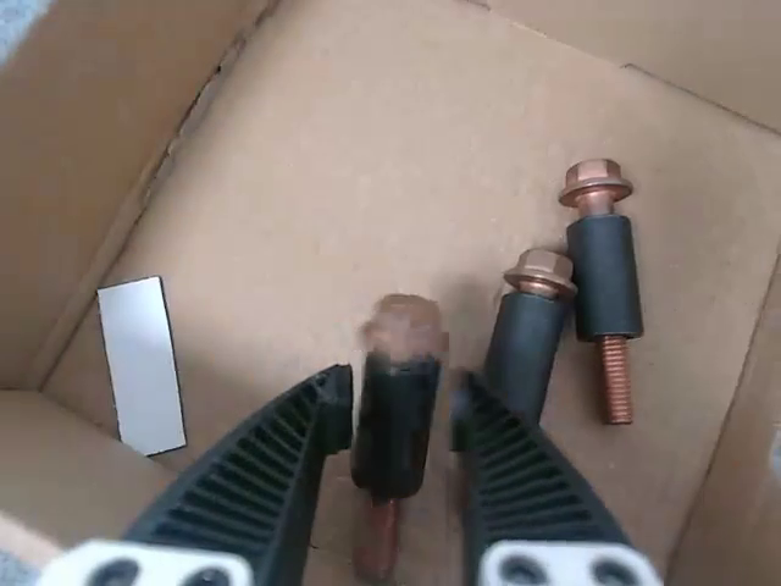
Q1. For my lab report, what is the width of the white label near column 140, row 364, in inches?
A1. Looks like 0.7 inches.

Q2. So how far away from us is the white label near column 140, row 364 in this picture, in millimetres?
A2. The depth is 157 millimetres.

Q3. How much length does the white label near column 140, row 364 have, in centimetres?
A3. 5.0 centimetres or so.

